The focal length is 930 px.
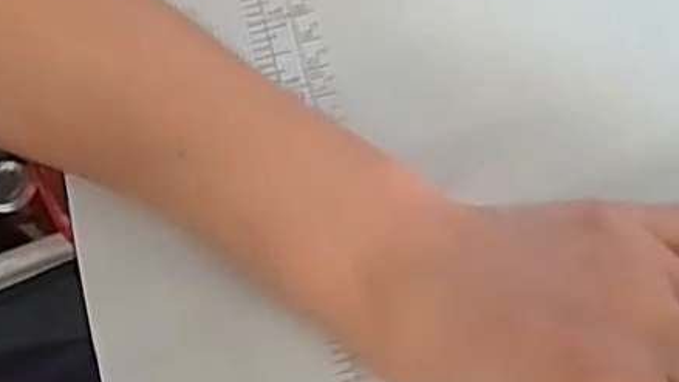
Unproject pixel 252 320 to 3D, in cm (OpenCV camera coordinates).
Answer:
(-2.5, 3.8, 27.1)

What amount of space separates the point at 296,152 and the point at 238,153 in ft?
0.05

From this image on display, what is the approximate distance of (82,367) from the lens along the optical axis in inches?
19.68

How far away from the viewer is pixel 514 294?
0.22 m

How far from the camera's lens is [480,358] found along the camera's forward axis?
21.7 cm

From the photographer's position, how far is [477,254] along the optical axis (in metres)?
0.23

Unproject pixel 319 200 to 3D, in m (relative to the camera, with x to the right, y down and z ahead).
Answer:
(-0.005, 0.003, 0.243)

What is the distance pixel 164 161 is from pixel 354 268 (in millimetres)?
59

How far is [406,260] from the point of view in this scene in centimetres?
23.2

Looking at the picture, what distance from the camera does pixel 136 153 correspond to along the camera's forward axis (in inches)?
9.90

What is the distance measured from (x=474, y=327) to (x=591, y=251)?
3.5 cm

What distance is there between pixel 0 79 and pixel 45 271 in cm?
69.2

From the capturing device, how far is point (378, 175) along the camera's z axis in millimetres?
246

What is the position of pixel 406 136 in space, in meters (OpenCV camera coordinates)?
(0.020, -0.016, 0.285)

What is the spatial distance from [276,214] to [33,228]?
720 millimetres

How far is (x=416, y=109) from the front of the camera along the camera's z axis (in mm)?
288

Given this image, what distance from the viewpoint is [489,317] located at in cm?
21.7

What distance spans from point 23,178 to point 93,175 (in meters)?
0.68
